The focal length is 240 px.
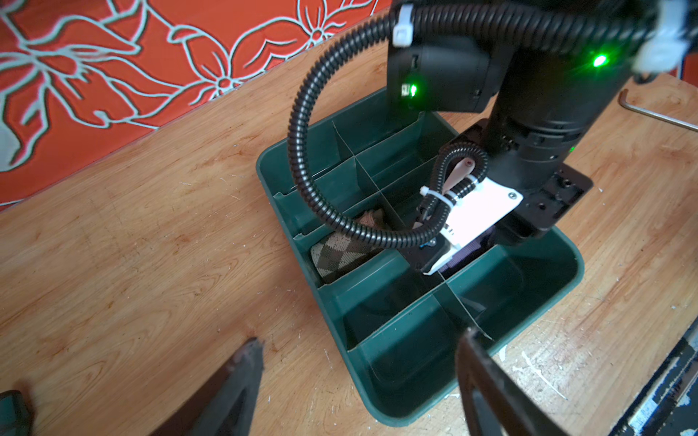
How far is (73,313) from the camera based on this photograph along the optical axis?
33.1cm

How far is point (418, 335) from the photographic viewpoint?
28.2 centimetres

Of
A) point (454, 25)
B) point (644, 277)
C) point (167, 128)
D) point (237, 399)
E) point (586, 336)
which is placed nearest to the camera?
point (237, 399)

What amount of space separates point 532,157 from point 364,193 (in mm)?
226

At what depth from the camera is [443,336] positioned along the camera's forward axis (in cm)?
27.9

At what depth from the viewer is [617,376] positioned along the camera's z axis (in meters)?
0.26

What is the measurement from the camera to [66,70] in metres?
0.37

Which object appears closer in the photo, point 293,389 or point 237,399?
point 237,399

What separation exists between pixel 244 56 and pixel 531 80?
1.785 ft

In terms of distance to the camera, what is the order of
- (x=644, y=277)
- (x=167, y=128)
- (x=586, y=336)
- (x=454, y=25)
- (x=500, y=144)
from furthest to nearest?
1. (x=167, y=128)
2. (x=644, y=277)
3. (x=586, y=336)
4. (x=500, y=144)
5. (x=454, y=25)

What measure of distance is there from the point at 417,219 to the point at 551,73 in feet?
0.35

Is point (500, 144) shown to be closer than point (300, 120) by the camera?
No

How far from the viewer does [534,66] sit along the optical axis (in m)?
0.13

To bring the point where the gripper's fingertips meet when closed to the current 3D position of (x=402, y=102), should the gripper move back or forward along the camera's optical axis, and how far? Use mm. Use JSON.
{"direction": "forward", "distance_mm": 57}

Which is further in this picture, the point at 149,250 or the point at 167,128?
the point at 167,128

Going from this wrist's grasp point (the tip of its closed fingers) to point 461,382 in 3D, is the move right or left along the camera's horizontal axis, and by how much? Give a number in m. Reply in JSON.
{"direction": "right", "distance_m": 0.039}

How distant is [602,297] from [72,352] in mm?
656

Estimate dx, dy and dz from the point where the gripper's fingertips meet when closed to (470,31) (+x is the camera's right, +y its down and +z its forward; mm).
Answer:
(56, -130, 21)

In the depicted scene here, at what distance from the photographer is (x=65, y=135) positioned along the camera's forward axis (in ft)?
1.38

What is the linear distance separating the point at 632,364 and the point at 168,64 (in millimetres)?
768

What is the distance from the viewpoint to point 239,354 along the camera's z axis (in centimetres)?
8.1

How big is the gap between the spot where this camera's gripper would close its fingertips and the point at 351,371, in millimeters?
125

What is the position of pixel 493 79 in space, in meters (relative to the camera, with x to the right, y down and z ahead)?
(0.075, -0.066, 0.132)

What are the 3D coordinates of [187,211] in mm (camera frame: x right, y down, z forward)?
(-264, 2, 386)

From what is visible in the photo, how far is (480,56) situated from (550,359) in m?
0.30

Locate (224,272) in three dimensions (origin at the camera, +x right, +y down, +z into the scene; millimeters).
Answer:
(-181, 81, 339)

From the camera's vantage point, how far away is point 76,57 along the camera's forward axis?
1.215 feet
